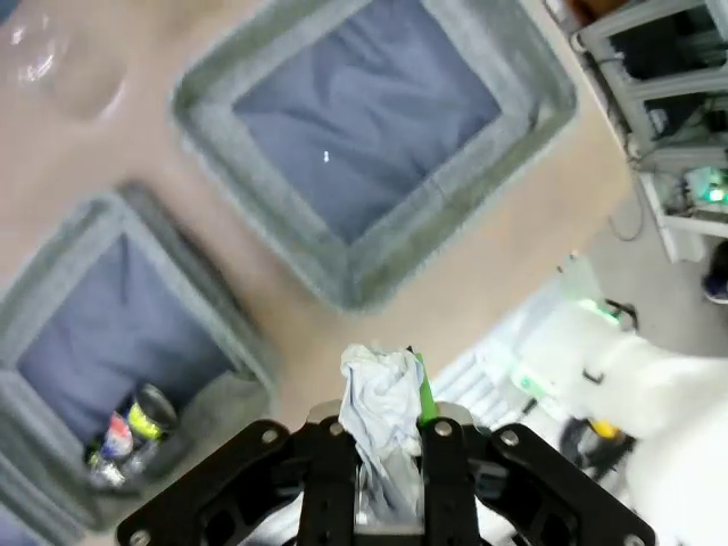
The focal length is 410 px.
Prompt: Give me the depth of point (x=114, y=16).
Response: about 0.276 m

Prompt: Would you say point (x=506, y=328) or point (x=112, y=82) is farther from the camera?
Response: point (x=506, y=328)

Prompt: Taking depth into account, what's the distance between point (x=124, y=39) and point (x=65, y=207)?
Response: about 0.164 m

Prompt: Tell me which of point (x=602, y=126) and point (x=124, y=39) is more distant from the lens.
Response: point (x=602, y=126)

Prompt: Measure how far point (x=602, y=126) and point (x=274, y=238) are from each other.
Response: about 0.396 m

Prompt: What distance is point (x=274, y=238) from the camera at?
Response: about 0.272 m

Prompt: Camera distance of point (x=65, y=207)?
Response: about 0.304 m

